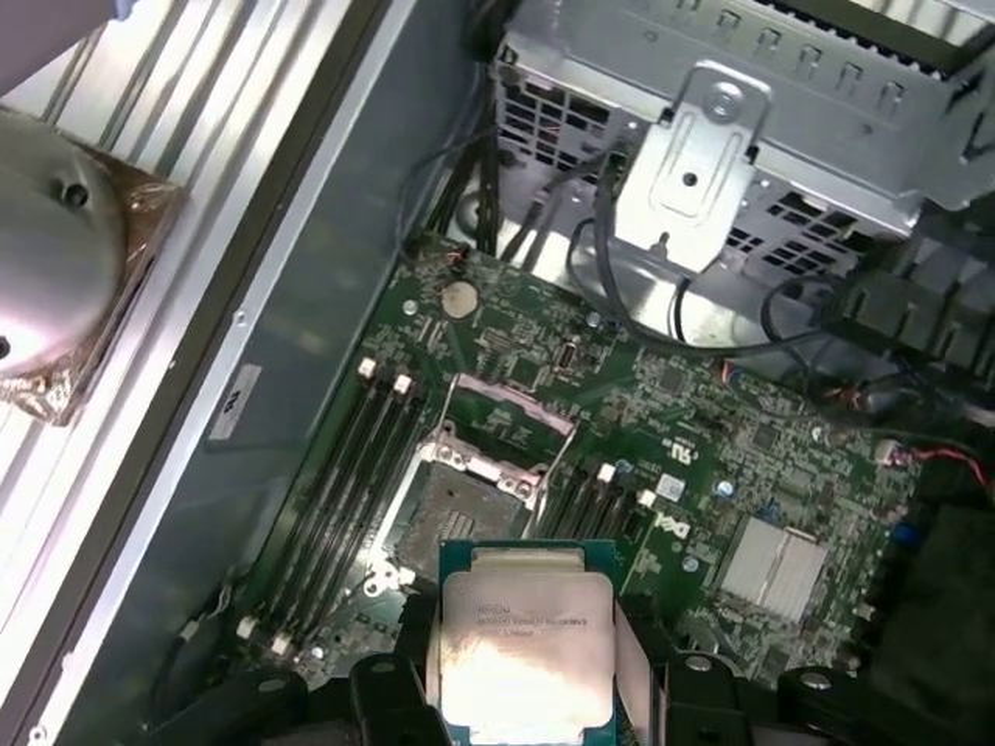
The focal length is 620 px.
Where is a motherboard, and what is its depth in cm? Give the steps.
Pixel: (495, 412)
Edge pixels: (317, 432), (853, 669)
Size in pixels = √((853 - 317)² + (669 - 432)²) = 586 px
Physical size ≈ 30.9 cm
Distance from the camera = focal length × physical size / size in pixels = 620 × 30.9 / 586 = 32.7 cm
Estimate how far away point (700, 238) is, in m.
0.257
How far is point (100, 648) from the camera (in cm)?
18.5
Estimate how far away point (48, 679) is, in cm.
18.2
